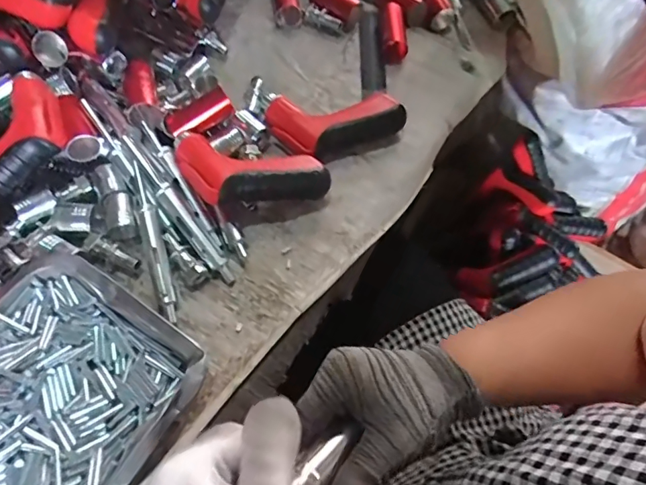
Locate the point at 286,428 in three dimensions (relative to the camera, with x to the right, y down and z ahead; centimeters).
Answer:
(-1.7, 8.3, 21.2)

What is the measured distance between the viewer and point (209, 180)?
0.395m

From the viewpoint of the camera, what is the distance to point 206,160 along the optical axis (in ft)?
1.341

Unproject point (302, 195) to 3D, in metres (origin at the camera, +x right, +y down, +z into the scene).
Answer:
(-0.019, -0.043, 0.434)

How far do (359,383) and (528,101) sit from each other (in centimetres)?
56.7

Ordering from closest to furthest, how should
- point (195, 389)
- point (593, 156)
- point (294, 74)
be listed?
point (195, 389), point (294, 74), point (593, 156)

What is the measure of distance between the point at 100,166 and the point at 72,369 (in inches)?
7.26

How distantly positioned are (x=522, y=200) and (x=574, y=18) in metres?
0.319

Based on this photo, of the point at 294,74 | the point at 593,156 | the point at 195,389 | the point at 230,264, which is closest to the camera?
the point at 195,389

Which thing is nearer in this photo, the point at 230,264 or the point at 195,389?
the point at 195,389

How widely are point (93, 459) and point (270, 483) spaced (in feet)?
0.606

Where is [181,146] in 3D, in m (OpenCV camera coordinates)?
(-0.129, -0.087, 0.426)

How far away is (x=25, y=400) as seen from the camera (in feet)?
1.085

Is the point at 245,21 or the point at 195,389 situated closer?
the point at 195,389

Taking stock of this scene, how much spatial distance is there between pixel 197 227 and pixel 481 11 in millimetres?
455

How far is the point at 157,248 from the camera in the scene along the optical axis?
392 mm

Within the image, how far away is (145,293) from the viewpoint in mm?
399

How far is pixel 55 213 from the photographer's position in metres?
0.402

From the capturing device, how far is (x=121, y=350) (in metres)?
0.359

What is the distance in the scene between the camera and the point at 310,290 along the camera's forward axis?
0.404m

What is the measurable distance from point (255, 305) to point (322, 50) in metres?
0.325

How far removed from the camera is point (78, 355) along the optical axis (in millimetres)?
355

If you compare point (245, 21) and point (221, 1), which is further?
point (245, 21)
